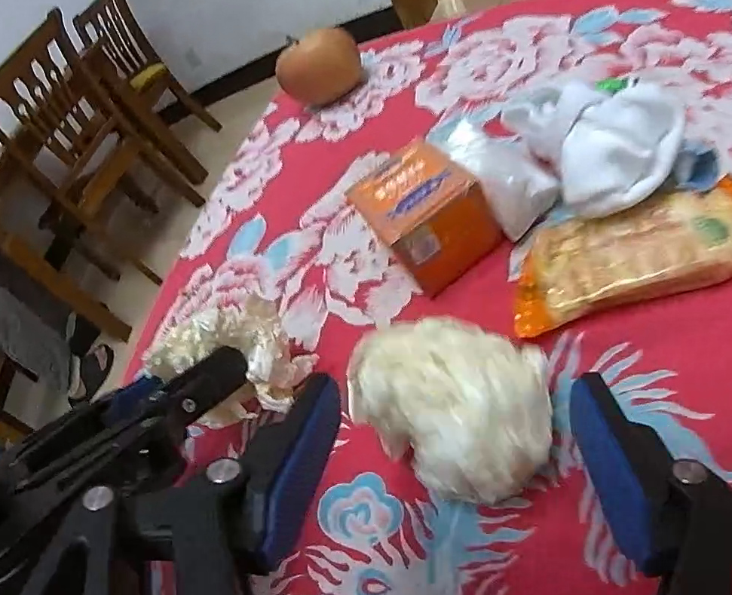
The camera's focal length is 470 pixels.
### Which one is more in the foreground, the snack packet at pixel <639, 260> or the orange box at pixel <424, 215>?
the snack packet

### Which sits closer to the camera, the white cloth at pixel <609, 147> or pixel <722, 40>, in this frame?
the white cloth at pixel <609, 147>

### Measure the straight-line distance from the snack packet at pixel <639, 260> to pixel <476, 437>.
86 millimeters

